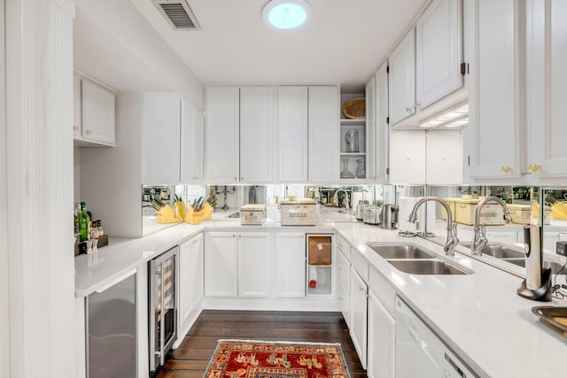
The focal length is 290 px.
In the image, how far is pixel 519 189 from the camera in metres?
1.46

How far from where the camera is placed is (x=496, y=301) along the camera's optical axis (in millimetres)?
1190

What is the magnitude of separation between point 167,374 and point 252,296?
1.18 m

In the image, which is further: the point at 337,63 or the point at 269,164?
the point at 269,164

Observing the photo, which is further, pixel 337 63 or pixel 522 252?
pixel 337 63

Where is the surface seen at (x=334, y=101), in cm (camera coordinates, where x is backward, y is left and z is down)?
(-347, -61, -104)

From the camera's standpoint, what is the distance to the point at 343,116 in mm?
3648

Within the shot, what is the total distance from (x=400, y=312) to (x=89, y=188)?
2.59m

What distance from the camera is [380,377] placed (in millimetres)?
1694

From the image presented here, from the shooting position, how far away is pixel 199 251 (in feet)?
9.98

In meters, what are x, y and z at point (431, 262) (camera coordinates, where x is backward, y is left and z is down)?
(-1.92, -0.98, 0.49)

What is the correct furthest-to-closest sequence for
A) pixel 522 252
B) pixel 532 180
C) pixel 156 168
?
pixel 156 168, pixel 522 252, pixel 532 180

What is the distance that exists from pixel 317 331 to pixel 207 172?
2.12 m

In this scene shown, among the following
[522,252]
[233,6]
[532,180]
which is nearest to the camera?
[532,180]

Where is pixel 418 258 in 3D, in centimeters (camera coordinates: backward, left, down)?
(-221, -103, 53)

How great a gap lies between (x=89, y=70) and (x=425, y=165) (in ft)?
9.28

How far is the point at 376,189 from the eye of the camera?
359 centimetres

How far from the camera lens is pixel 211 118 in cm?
349

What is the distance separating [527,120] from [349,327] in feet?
6.70

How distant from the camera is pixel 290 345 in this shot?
248 cm

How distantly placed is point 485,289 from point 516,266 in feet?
1.23

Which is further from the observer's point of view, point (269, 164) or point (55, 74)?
point (269, 164)

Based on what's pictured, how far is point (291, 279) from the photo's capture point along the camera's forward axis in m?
3.19
